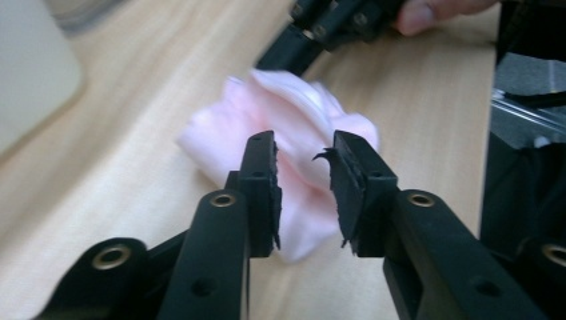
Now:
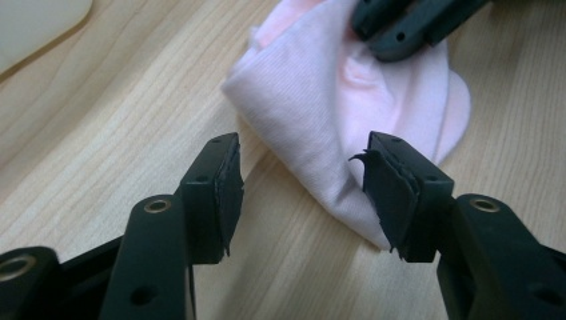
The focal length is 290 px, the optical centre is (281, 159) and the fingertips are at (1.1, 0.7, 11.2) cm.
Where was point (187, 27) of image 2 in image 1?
[159, 94]
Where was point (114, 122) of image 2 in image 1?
[106, 177]
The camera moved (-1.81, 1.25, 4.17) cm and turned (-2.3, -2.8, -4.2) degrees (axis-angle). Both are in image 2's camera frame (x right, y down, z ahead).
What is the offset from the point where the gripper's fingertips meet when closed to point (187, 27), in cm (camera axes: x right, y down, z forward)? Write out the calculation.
In image 1: (159, 94)
Lens distortion: small
With the camera's turn undone = (159, 94) rotated by (2.3, 2.8, 4.2) degrees = (180, 75)
Disparity in y = 75 - 27 = 48 px
Pixels from centre = 75 - 159 = -84 px
Depth = (focal length * move down - pixels from centre * move ahead) / disparity = (290 * 1.25 - (-84) * 4.17) / 48 = (362.5 - (-350.28)) / 48 = 712.78 / 48 = 14.8 cm
Right of the camera = (x - centre x) * depth / focal length = (187 - 281) * 14.8 / 290 = -4.8 cm
Down from the camera = (y - centre y) * depth / focal length = (27 - 159) * 14.8 / 290 = -6.7 cm
From the fingertips = (right, down, depth) - fingertips = (-4.8, -6.7, 14.8) - (1.1, 0.7, 11.2) = (-5.9, -7.4, 3.6) cm
Between the fingers? no
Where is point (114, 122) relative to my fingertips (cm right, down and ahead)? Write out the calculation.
In image 1: (106, 177)
Lens distortion: small
With the camera's turn undone = (106, 177) rotated by (2.3, 2.8, 4.2) degrees = (125, 153)
Disparity in y = 153 - 122 = 31 px
Pixels from centre = 153 - 159 = -6 px
Depth = (focal length * move down - pixels from centre * move ahead) / disparity = (290 * 1.25 - (-6) * 4.17) / 31 = (362.5 - (-25.02)) / 31 = 387.52 / 31 = 12.5 cm
Right of the camera = (x - centre x) * depth / focal length = (114 - 281) * 12.5 / 290 = -7.2 cm
Down from the camera = (y - centre y) * depth / focal length = (122 - 159) * 12.5 / 290 = -1.6 cm
From the fingertips = (right, down, depth) - fingertips = (-7.2, -1.6, 12.5) - (1.1, 0.7, 11.2) = (-8.3, -2.3, 1.3) cm
Between the fingers? no
